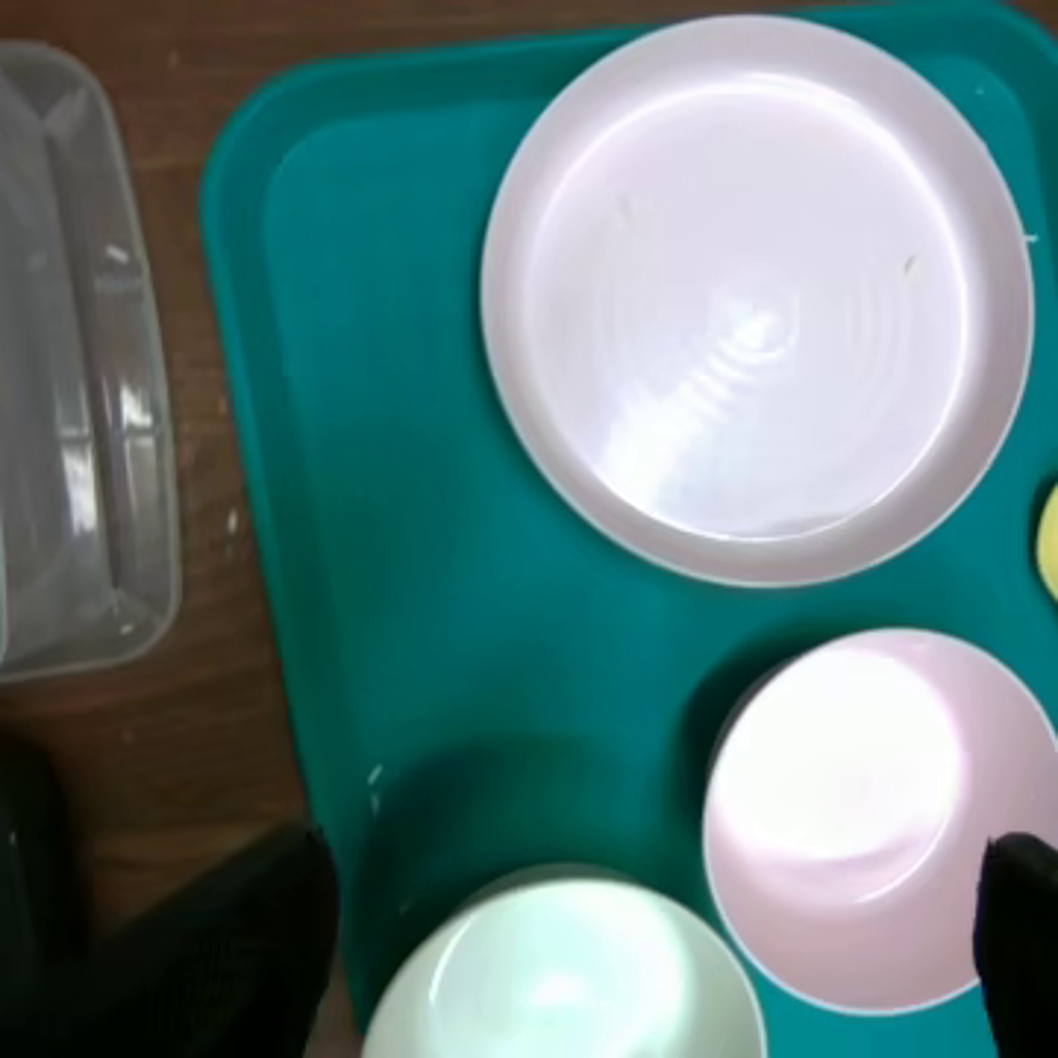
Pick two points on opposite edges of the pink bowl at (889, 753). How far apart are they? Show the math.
Physical size: about 12.7 cm
Edges: (774, 978), (981, 654)
Size in the image = sqrt((981 - 774)^2 + (978 - 654)^2) = 384 px
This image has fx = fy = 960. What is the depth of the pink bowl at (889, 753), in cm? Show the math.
Depth = focal length * physical size / size in the image = 960 * 12.7 / 384 = 31.8 cm
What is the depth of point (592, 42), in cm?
30.8
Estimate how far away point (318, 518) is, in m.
0.307
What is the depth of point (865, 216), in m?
0.334
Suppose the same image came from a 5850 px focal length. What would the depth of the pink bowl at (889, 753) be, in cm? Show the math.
Depth = focal length * physical size / size in the image = 5850 * 12.7 / 384 = 193.5 cm
